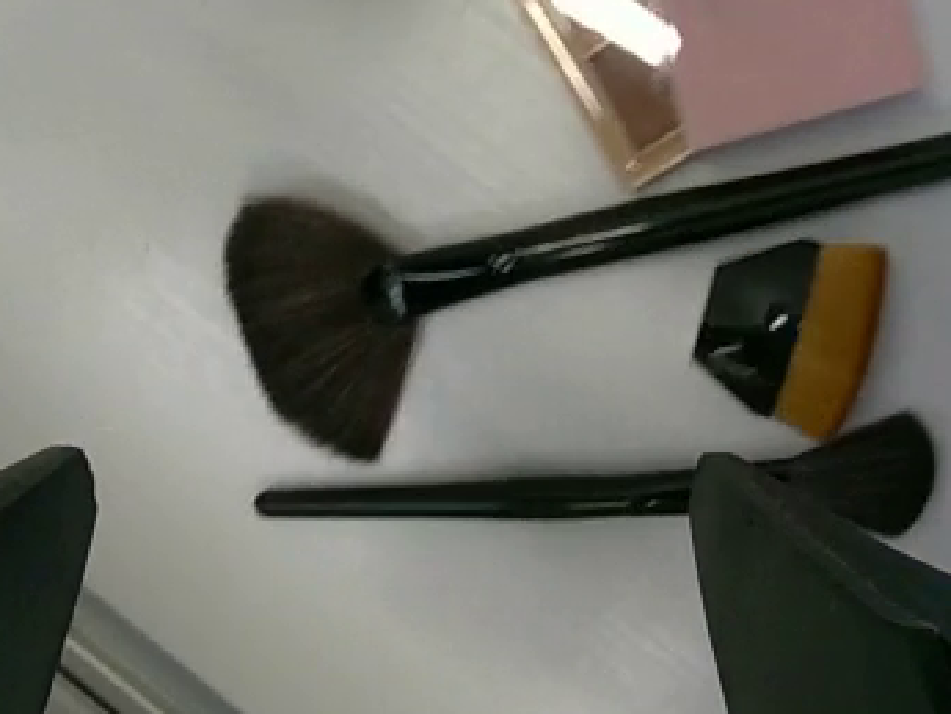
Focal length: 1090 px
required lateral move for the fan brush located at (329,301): Left
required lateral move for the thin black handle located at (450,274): Right
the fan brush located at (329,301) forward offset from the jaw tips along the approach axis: 4.2 inches
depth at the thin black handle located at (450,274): 10.8 inches
